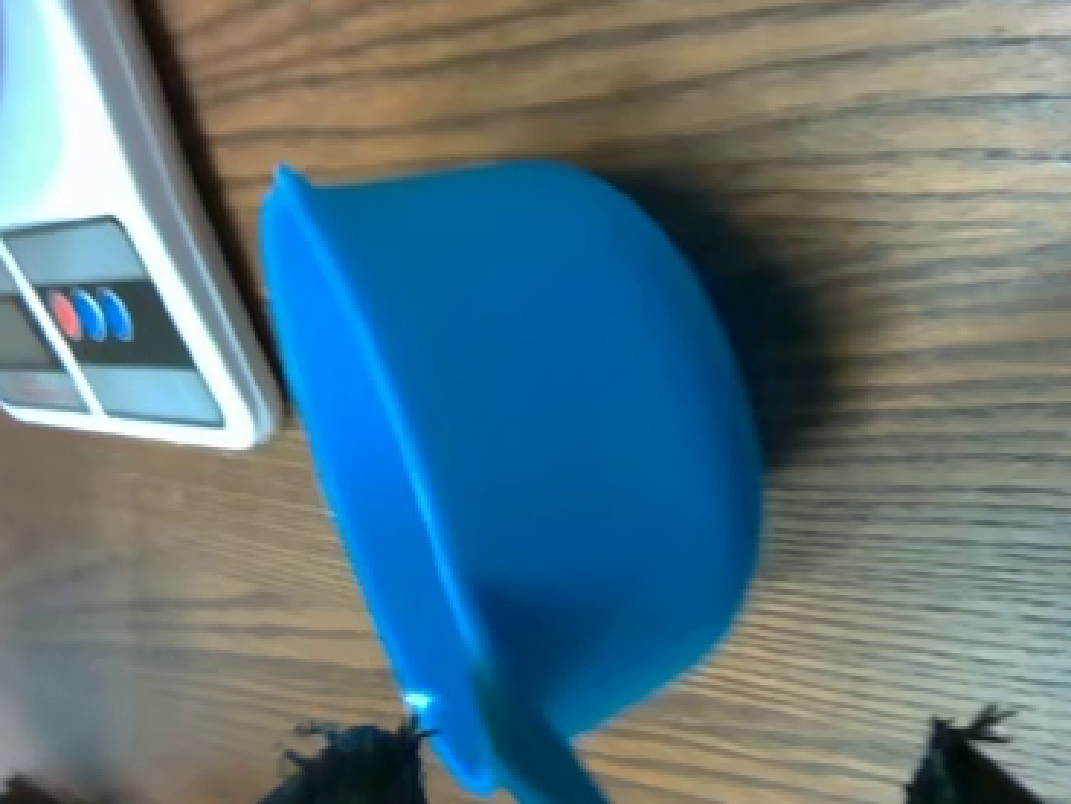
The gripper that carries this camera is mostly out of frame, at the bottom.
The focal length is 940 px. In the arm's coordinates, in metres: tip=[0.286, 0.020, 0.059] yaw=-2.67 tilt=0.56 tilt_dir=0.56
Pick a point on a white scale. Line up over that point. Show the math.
White scale: at (39, 210)
Spot straight below the gripper: (915, 483)
Error right in the picture ≈ -0.214 m
Error up in the picture ≈ 0.018 m
Picture right, in the arm's axes = (cos(yaw), sin(yaw)) = (cos(-2.67), sin(-2.67)) = (-0.891, -0.454)
Picture up, in the arm's axes = (-sin(yaw), cos(yaw)) = (0.454, -0.891)
Move = error right * picture right + error up * picture up = -0.214 * (-0.891, -0.454) + 0.018 * (0.454, -0.891) = (0.199, 0.081) m
Goal = tip + move = (0.286, 0.020) + (0.199, 0.081) = (0.485, 0.101) m
Distance to move = sqrt(0.199^2 + 0.081^2) = 0.215 m
Lined up to begin with (within 0.02 m)? 0.215 >= 0.02, so no
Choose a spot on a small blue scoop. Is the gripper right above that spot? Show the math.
Small blue scoop: at (497, 326)
Spot straight below the gripper: (915, 483)
Error right in the picture ≈ -0.038 m
Error up in the picture ≈ 0.034 m
Picture right, in the arm's axes = (cos(yaw), sin(yaw)) = (cos(-2.67), sin(-2.67)) = (-0.891, -0.454)
Picture up, in the arm's axes = (-sin(yaw), cos(yaw)) = (0.454, -0.891)
Move = error right * picture right + error up * picture up = -0.038 * (-0.891, -0.454) + 0.034 * (0.454, -0.891) = (0.049, -0.013) m
Goal = tip + move = (0.286, 0.020) + (0.049, -0.013) = (0.335, 0.007) m
Distance to move = sqrt(0.049^2 + (-0.013)^2) = 0.051 m
Lined up (within 0.02 m)? 0.051 >= 0.02, so no
